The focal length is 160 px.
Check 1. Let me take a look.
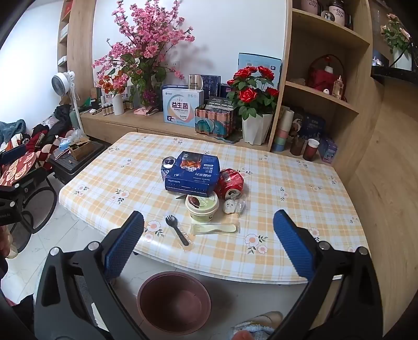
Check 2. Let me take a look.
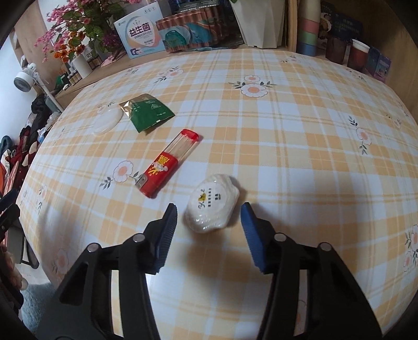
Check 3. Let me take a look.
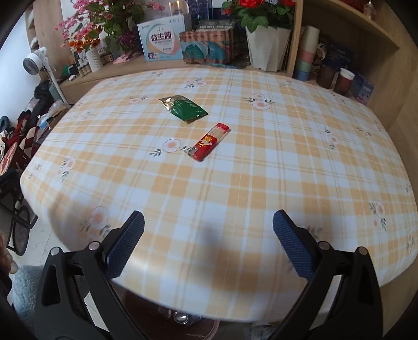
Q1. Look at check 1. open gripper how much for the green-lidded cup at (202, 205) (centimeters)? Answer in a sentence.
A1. The real-world width of the green-lidded cup at (202, 205) is close to 8.1 cm.

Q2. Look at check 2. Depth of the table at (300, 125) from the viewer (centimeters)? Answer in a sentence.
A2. The distance between the lens and the table at (300, 125) is 16.4 cm.

